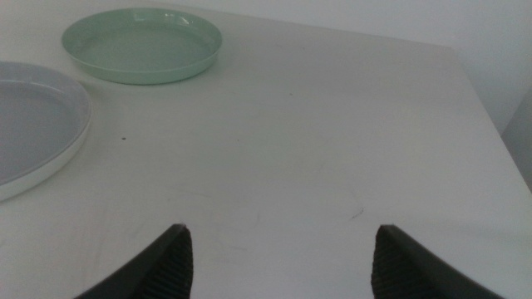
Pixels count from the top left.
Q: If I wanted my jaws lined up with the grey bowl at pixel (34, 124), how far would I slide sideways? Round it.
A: 21cm to the left
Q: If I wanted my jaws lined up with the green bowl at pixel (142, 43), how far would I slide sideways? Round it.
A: 16cm to the left
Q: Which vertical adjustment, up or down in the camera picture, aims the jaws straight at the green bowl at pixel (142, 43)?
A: up
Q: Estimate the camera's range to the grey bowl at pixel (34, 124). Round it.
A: 33cm
